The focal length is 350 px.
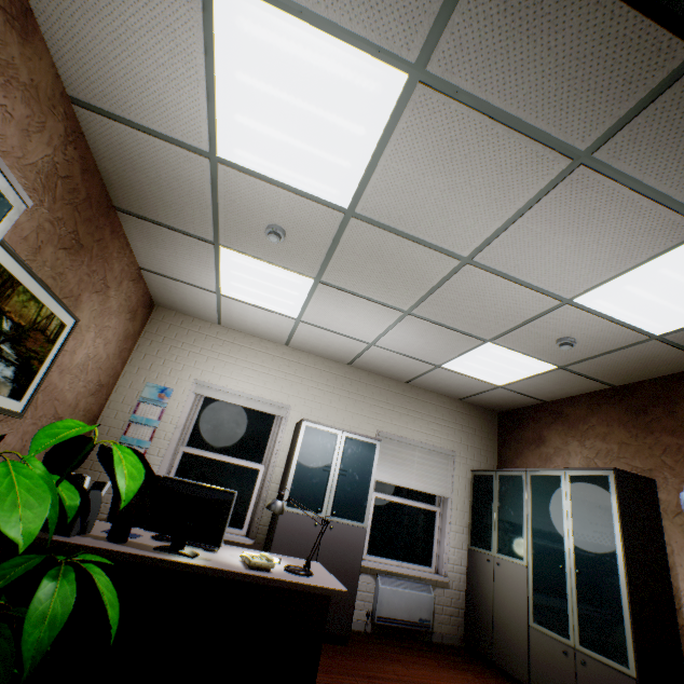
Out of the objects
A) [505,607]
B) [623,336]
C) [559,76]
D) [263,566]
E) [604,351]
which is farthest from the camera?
[505,607]

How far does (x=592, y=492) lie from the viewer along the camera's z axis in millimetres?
3500

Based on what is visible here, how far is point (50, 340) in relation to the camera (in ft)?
8.99

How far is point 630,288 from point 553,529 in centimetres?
269

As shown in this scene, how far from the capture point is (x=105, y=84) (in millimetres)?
2035

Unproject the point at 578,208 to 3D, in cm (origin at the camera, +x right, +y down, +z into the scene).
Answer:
(146, -82, 214)

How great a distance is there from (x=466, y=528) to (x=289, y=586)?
3.86 m

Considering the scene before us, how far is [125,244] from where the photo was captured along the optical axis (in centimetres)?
346

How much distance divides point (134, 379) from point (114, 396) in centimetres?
29

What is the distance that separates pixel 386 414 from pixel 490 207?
369cm

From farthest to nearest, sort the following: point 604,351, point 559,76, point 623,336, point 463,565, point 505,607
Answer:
1. point 463,565
2. point 505,607
3. point 604,351
4. point 623,336
5. point 559,76

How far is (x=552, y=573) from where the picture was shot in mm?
3631

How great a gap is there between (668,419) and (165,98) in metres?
5.16

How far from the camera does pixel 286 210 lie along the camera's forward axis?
266 cm

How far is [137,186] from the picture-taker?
275cm

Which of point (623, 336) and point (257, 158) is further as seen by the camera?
point (623, 336)

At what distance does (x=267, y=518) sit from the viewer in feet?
14.3

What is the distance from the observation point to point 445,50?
1556 mm

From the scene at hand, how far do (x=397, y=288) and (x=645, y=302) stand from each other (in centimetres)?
198

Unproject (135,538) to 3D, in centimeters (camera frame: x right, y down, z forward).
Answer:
(-139, 133, 232)

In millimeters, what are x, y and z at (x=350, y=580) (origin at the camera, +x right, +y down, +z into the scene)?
(93, 2714, 3920)

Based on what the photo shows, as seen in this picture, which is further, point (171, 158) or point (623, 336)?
point (623, 336)
